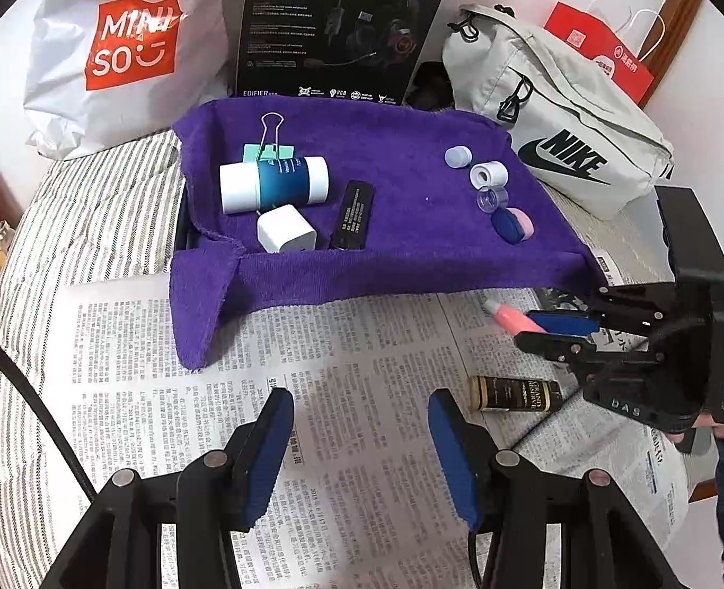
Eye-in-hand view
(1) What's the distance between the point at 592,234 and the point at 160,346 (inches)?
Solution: ~19.1 inches
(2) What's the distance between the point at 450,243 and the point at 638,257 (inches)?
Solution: ~15.7 inches
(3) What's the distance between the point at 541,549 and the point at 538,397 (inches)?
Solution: ~6.7 inches
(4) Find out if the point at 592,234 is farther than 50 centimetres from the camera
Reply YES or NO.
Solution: NO
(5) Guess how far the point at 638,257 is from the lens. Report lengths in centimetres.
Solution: Its depth is about 38.5 centimetres.
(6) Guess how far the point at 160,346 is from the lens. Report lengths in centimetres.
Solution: Its depth is about 16.0 centimetres.
